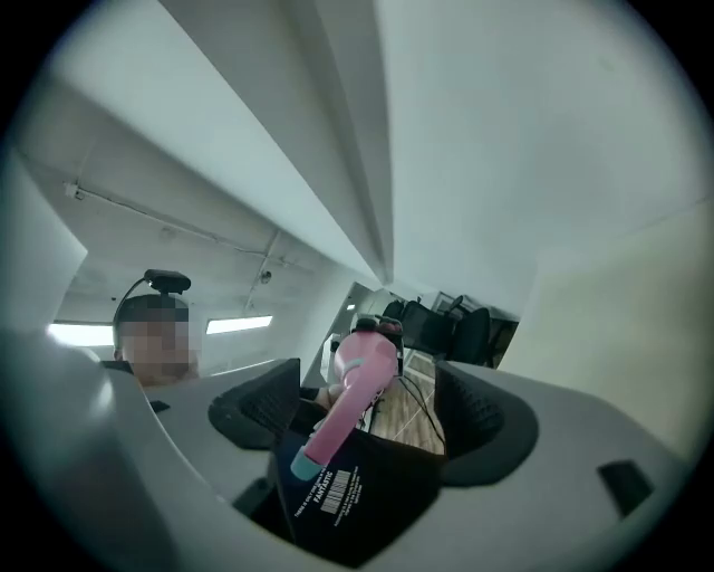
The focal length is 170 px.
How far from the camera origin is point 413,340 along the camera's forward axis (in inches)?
53.91

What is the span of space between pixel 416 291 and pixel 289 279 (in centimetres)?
229.3

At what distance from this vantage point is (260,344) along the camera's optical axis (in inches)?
126.04

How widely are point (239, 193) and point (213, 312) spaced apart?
1.89m

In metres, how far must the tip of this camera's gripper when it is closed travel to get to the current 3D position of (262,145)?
0.40

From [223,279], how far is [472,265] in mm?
2581

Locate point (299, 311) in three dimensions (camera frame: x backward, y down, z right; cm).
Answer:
(-352.9, 61.9, -137.6)

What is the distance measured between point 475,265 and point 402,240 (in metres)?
0.39

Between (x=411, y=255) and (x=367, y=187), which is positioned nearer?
(x=367, y=187)

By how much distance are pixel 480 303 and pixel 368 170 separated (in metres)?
1.35

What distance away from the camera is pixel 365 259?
112.7 centimetres

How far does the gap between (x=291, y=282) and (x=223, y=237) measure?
1.74m

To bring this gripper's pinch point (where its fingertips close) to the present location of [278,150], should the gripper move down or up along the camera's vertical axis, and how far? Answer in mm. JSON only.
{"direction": "up", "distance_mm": 300}

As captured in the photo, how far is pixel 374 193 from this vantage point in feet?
1.84

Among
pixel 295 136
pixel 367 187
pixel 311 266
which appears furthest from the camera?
pixel 311 266

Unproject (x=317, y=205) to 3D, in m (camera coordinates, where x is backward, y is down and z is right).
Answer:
(-0.465, -0.232, -0.133)

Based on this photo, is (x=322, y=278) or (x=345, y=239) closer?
(x=345, y=239)

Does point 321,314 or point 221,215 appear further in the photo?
point 321,314

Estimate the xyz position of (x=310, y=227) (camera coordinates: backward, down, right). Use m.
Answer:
(-0.898, -0.313, -0.290)

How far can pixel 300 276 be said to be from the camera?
3342 millimetres

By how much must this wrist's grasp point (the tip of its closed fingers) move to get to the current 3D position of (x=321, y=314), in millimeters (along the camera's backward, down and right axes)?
(-3324, 609, -840)

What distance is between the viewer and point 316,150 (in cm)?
31.9

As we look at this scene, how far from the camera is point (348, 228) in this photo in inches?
26.47

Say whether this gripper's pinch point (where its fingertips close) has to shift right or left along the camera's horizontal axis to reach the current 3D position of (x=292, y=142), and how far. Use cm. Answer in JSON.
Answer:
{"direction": "left", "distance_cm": 12.7}

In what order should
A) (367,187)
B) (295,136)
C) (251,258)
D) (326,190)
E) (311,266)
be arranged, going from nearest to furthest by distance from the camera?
(295,136), (326,190), (367,187), (251,258), (311,266)

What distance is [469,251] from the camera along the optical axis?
1.951 ft

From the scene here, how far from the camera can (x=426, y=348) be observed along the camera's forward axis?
4.325ft
